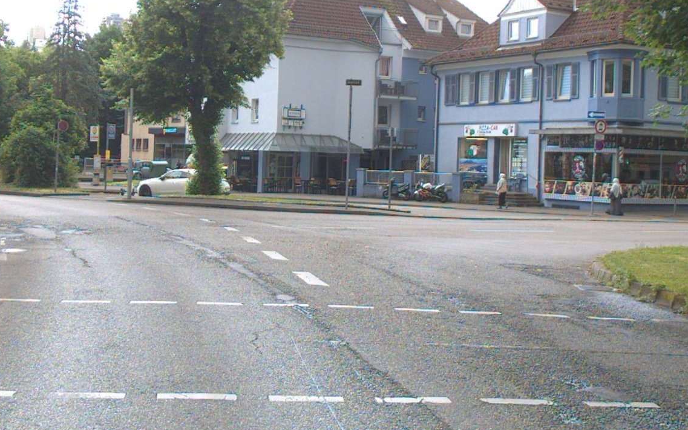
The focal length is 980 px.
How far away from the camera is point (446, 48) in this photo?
2419 inches

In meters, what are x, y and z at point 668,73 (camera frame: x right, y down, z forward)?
(5.05, -2.11, 15.53)

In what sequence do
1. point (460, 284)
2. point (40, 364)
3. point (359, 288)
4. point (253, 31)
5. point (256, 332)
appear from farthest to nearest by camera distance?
1. point (253, 31)
2. point (460, 284)
3. point (359, 288)
4. point (256, 332)
5. point (40, 364)

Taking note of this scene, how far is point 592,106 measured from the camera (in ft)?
149

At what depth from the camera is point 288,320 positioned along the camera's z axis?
936 cm

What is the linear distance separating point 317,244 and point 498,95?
34.2 metres

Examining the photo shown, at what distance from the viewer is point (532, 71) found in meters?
49.2

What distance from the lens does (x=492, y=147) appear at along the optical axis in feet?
169

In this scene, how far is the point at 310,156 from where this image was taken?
5746 centimetres

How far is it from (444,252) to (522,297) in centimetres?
608

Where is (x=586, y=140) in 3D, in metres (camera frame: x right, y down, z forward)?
(11.17, -3.31, 45.99)

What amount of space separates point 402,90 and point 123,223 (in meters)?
38.6

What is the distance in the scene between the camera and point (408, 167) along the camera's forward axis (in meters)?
61.2

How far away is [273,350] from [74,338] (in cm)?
169

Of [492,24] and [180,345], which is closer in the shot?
[180,345]

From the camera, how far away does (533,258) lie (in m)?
18.1

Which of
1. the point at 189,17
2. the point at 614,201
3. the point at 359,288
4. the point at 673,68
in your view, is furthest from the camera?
the point at 614,201

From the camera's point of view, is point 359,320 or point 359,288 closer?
point 359,320

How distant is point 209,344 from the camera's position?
26.1 feet

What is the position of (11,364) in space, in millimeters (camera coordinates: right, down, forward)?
(-2369, 1022, 6882)

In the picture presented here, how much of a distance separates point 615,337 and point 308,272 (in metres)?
5.14

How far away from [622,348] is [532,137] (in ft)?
135

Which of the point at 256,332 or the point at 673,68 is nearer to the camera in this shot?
the point at 256,332
